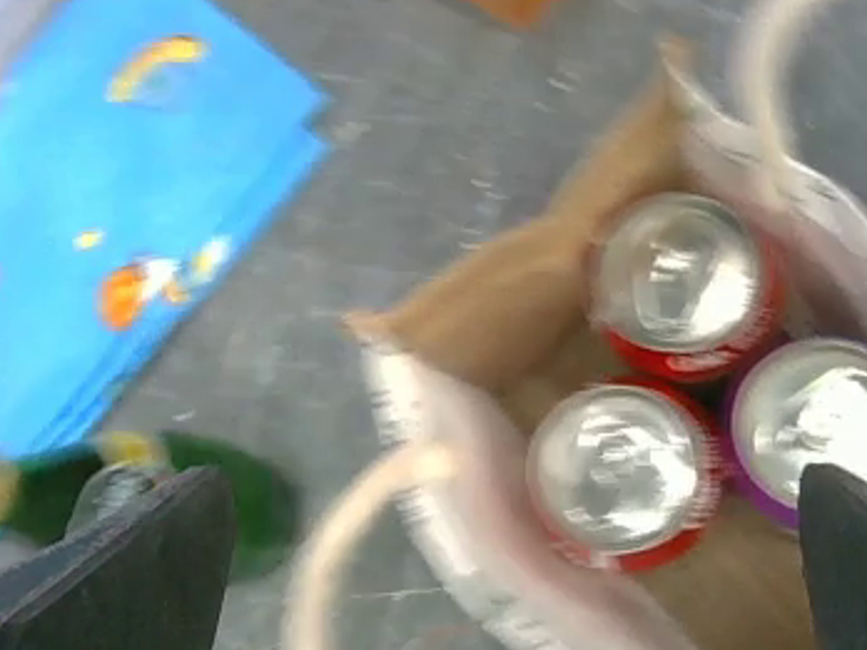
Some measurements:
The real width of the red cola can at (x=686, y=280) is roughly 6.4cm.
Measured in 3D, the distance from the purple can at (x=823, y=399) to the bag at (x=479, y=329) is 11.9cm.
